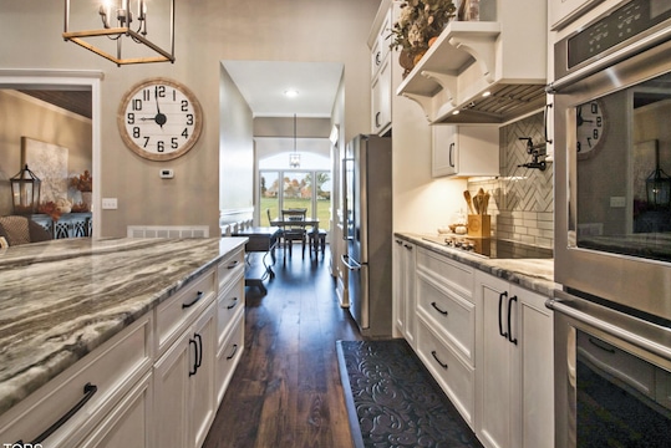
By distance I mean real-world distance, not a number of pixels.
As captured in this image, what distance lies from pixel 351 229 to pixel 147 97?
2530 mm

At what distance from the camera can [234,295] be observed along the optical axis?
6.99ft

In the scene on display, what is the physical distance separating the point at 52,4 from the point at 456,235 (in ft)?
15.0

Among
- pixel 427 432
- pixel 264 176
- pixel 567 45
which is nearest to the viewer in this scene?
pixel 567 45

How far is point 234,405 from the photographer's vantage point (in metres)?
1.96

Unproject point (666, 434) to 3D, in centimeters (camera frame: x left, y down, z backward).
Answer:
(-66, 42, -71)

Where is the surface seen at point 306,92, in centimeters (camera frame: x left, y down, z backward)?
(45, -206, -526)

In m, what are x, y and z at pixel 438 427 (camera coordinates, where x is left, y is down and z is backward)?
(-0.52, 1.02, -1.79)

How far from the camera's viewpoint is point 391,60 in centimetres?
280

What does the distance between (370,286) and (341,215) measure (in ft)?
4.65

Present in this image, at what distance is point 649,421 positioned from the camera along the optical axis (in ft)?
2.47

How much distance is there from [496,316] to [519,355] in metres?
0.18

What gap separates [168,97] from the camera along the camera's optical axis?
11.5 feet

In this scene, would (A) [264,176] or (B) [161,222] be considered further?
(A) [264,176]

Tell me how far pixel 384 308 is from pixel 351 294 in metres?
0.42

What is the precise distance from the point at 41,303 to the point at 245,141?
5.21 metres

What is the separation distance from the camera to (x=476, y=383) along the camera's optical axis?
1557 mm

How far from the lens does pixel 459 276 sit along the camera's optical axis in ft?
5.58

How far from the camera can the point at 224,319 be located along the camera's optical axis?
73.7 inches

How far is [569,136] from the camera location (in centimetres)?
95

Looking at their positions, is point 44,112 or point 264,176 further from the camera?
point 264,176

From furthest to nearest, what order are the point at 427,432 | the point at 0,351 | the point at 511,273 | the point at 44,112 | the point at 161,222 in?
the point at 44,112 > the point at 161,222 > the point at 427,432 > the point at 511,273 > the point at 0,351
